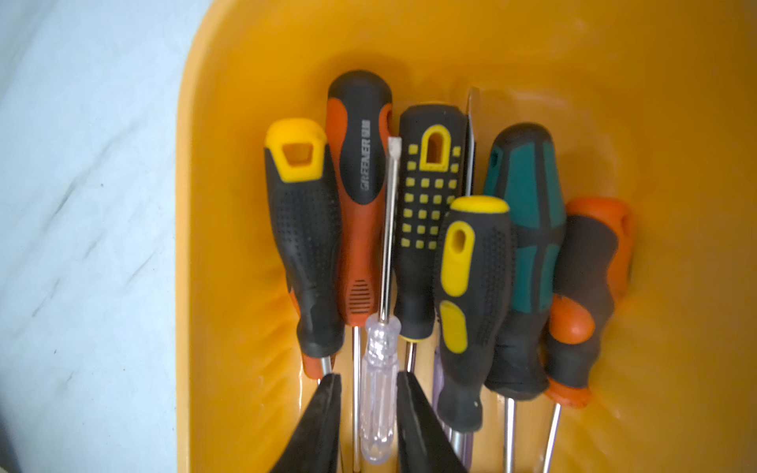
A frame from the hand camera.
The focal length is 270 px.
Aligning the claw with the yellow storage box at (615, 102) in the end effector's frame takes 0.090 m to the right and 0.086 m up.
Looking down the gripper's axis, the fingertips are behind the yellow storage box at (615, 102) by 0.045 m.
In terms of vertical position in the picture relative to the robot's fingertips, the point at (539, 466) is further down.
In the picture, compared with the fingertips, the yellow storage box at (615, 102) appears higher.
